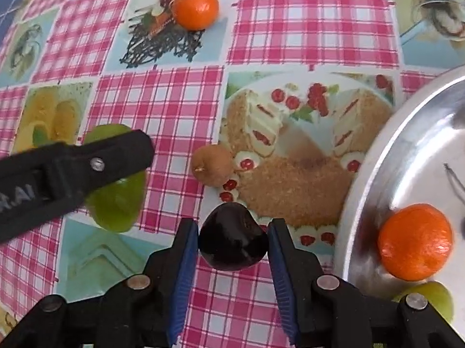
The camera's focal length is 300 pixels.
### How about the small brown fruit located at (211, 162), does it exceed 10 mm across? Format: JSON
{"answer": true}

### Length of the straight line joining the plate located at (450, 120) and the green apple located at (114, 205)? In millimeters, please. Format: JSON
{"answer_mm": 191}

### Of the two, the plate located at (450, 120) and the dark cherry located at (232, 242), which is closest to the camera? Format: JSON
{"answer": "dark cherry"}

